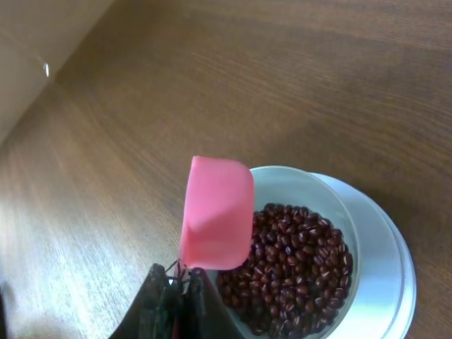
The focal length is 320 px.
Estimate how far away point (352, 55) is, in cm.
33.0
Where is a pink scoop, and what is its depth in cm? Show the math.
Pixel: (216, 236)
Endpoints: (212, 268), (224, 160)
Size in the image = √((224 − 212)² + (268 − 160)²) = 109 px
Actual size ≈ 3.4 cm
Depth = focal length × actual size / size in the image = 320 × 3.4 / 109 = 10.0 cm
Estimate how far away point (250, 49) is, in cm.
43.0
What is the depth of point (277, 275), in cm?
21.9
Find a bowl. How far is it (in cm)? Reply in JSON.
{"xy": [286, 186], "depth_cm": 22.7}
